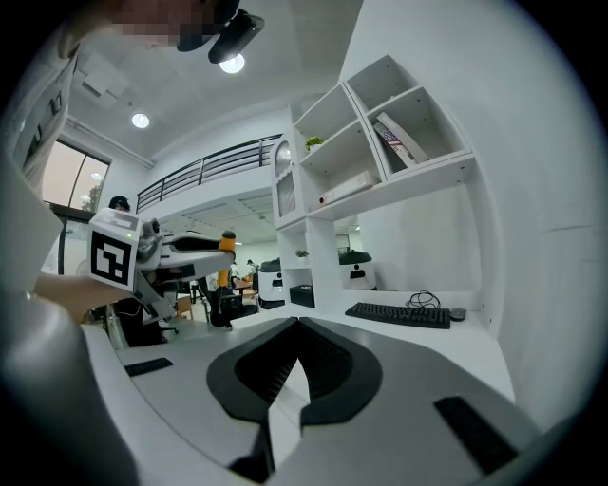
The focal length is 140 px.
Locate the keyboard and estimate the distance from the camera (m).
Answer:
(399, 314), 0.48 m
